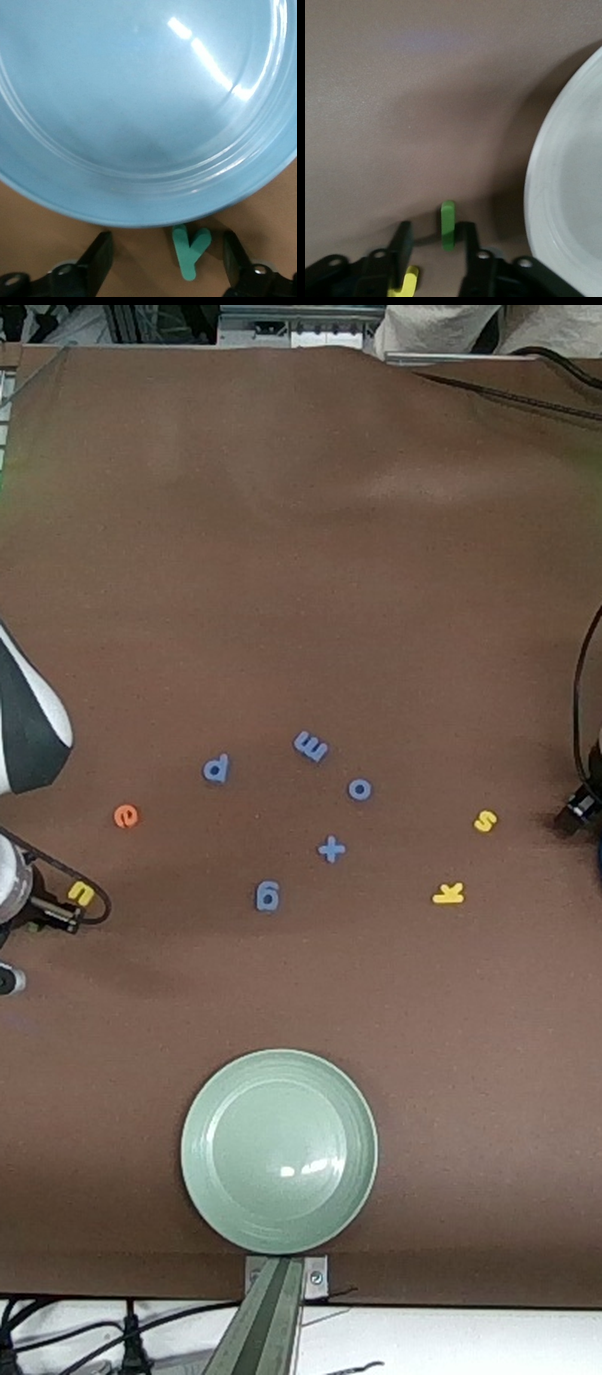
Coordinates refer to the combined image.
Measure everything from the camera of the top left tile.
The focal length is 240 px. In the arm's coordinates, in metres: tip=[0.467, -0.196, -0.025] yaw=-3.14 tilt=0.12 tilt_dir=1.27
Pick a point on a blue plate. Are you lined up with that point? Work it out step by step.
Blue plate: at (168, 110)
Spot straight below the gripper: (167, 241)
Error right in the picture ~ 0.005 m
Error up in the picture ~ 0.089 m
Picture right, in the arm's axes = (cos(yaw), sin(yaw)) = (cos(-3.14), sin(-3.14)) = (-1.000, -0.002)
Picture up, in the arm's axes = (-sin(yaw), cos(yaw)) = (0.002, -1.000)
Move = error right * picture right + error up * picture up = 0.005 * (-1.000, -0.002) + 0.089 * (0.002, -1.000) = (-0.005, -0.089) m
Target = tip + move = (0.467, -0.196) + (-0.005, -0.089) = (0.462, -0.285) m
Length of the move = sqrt((-0.005)**2 + (-0.089)**2) = 0.089 m
Lined up (within 0.02 m)? 0.089 >= 0.02, so no
